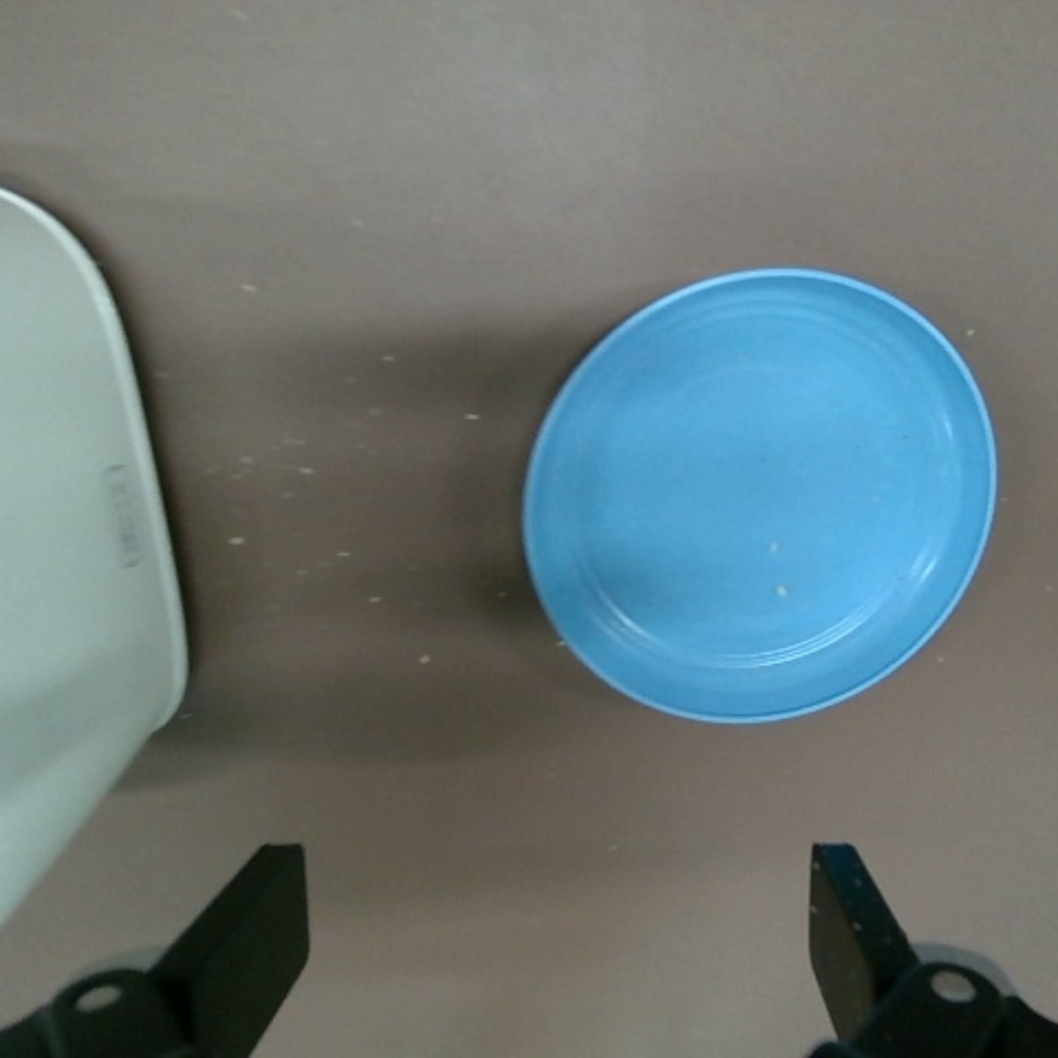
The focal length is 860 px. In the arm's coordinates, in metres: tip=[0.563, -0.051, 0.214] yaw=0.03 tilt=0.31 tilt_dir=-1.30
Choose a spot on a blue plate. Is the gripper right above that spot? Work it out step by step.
Blue plate: at (763, 497)
Going straight down, the gripper lands at: (550, 501)
Error right in the image ≈ 0.093 m
Error up in the image ≈ -0.008 m
Image right, in the arm's axes = (cos(yaw), sin(yaw)) = (cos(0.03), sin(0.03)) = (1.000, 0.030)
Image up, in the arm's axes = (-sin(yaw), cos(yaw)) = (-0.030, 1.000)
Move = error right * image right + error up * image up = 0.093 * (1.000, 0.030) + (-0.008) * (-0.030, 1.000) = (0.093, -0.005) m
Target = tip + move = (0.563, -0.051) + (0.093, -0.005) = (0.656, -0.056) m
Length of the move = sqrt(0.093^2 + (-0.005)^2) = 0.093 m
Lined up (within 0.02 m)? 0.093 >= 0.02, so no
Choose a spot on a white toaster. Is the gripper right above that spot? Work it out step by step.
White toaster: at (14, 554)
Going straight down, the gripper lands at: (550, 501)
Error right in the image ≈ -0.156 m
Error up in the image ≈ 0.025 m (measured in the arm's xy plane; from this camera angle, the point appears below the landing spot)
Image right, in the arm's axes = (cos(yaw), sin(yaw)) = (cos(0.03), sin(0.03)) = (1.000, 0.030)
Image up, in the arm's axes = (-sin(yaw), cos(yaw)) = (-0.030, 1.000)
Move = error right * image right + error up * image up = -0.156 * (1.000, 0.030) + 0.025 * (-0.030, 1.000) = (-0.157, 0.020) m
Target = tip + move = (0.563, -0.051) + (-0.157, 0.020) = (0.406, -0.031) m
Length of the move = sqrt((-0.157)^2 + 0.020^2) = 0.158 m
Lined up (within 0.02 m)? 0.158 >= 0.02, so no
